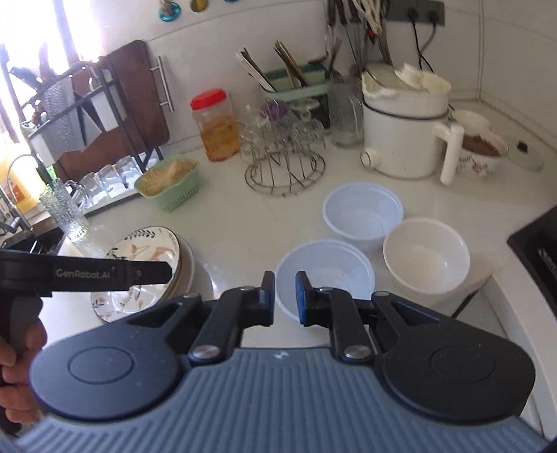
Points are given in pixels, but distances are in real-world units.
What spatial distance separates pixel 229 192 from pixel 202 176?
0.118 m

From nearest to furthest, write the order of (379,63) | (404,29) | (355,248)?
(355,248)
(379,63)
(404,29)

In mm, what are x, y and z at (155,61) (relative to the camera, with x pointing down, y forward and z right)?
(-386, 515, -324)

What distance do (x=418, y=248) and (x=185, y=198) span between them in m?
0.457

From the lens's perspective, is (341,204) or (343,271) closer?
(343,271)

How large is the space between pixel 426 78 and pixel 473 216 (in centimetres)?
27.7

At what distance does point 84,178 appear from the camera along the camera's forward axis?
0.575 metres

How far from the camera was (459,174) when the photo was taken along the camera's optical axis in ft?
1.455

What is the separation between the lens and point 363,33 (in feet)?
1.597

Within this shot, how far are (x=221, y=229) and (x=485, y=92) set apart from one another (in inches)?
41.37

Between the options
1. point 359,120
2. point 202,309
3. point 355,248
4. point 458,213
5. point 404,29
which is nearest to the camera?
point 202,309

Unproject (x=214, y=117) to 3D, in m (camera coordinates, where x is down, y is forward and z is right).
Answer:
(-0.229, 0.575, -0.164)

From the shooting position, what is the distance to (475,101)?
28.38 inches

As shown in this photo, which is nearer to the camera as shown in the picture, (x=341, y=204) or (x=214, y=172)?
(x=341, y=204)

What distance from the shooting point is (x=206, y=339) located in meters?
0.059

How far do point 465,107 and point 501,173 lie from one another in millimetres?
412

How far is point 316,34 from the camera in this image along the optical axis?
0.554m

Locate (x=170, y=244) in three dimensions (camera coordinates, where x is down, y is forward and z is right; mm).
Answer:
(49, 382, -178)

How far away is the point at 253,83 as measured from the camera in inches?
24.08

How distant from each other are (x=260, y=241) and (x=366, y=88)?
33.1 centimetres

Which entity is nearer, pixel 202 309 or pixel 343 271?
pixel 202 309

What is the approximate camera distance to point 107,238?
0.488m

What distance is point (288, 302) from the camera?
0.952 ft
